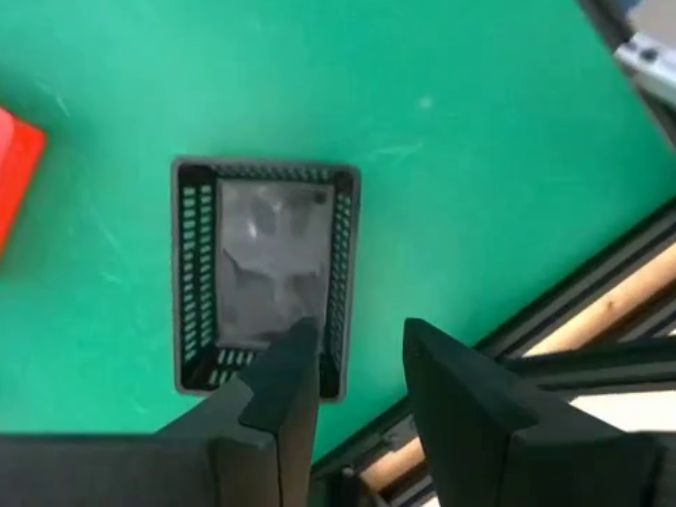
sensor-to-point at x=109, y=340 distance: 0.338 m.
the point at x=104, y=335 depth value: 0.337 m.
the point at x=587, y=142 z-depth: 0.314 m.
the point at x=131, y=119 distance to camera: 0.310 m.
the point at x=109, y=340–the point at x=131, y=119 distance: 0.163 m.
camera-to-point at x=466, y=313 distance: 0.335 m.
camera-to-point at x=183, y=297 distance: 0.294 m.
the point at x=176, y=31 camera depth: 0.300 m.
